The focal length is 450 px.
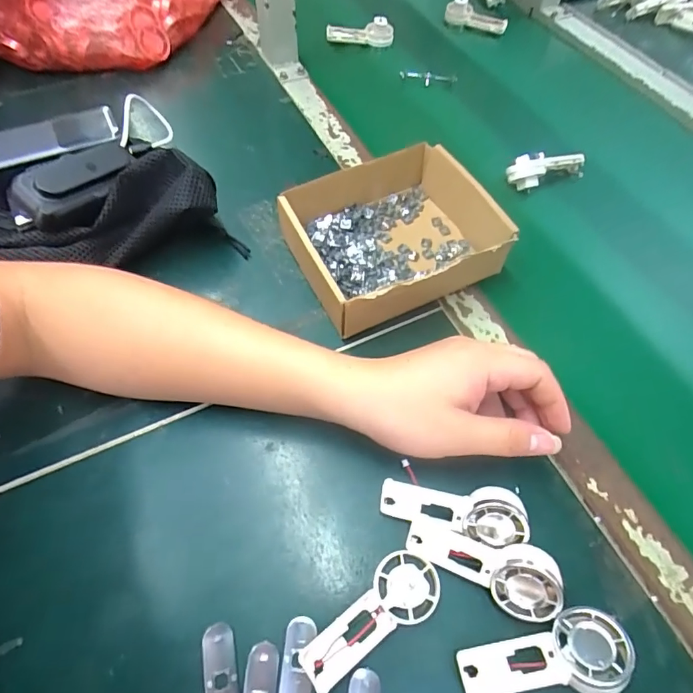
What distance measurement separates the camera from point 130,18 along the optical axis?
52.6cm

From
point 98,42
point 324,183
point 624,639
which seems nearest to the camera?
point 624,639

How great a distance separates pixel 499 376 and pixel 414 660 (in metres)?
0.180

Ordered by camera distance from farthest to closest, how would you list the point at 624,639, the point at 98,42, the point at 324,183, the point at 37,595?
the point at 98,42 > the point at 324,183 > the point at 37,595 > the point at 624,639

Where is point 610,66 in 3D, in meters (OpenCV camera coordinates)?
(0.368, -0.392, 0.633)

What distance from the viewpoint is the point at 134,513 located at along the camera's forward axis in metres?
0.314

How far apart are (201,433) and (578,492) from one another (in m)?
0.281

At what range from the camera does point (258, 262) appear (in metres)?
0.425

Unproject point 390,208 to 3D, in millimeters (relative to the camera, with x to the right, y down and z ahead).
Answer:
(44, -139, 458)

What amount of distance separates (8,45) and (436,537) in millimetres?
680

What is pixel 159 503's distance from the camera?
0.319 meters

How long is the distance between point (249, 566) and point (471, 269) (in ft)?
0.932

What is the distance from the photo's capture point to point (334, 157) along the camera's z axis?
504 millimetres

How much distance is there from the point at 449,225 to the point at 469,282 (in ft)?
0.232

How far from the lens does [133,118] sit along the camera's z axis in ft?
1.574

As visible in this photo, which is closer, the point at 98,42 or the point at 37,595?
the point at 37,595

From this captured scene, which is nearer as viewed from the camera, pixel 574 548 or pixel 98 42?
pixel 574 548

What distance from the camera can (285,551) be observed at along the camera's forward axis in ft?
1.001

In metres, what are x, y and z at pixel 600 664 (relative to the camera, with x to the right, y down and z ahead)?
(0.139, 0.174, 0.248)

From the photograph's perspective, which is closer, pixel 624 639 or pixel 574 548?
pixel 624 639

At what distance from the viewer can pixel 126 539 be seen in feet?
0.998

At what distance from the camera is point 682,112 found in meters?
0.584

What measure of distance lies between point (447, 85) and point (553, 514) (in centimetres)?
55.6
